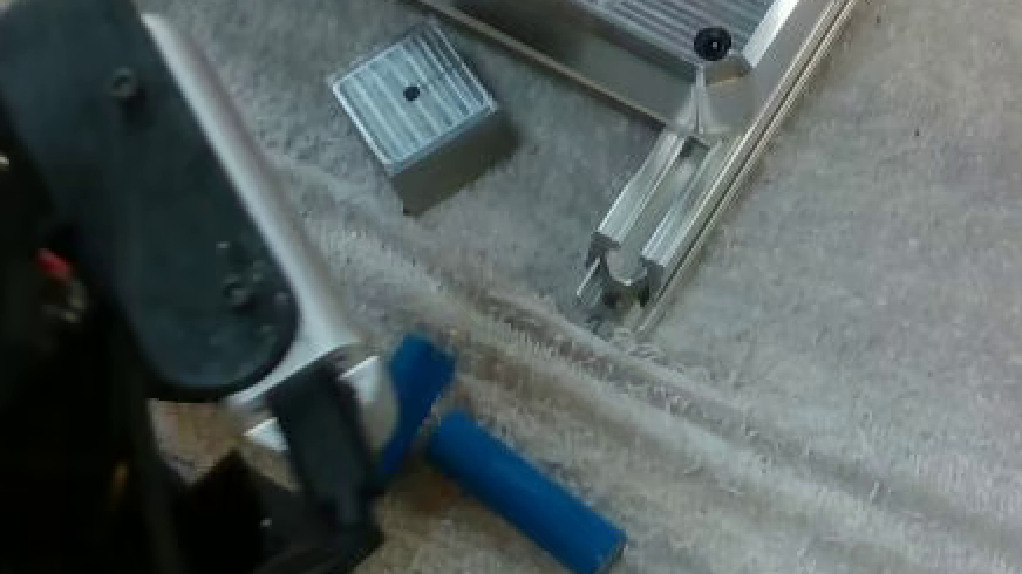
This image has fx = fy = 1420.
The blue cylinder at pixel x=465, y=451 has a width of 0.7 in.
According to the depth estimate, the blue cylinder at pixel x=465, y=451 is 16.5 in from the camera.
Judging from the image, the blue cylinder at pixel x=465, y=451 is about 2.7 in long.
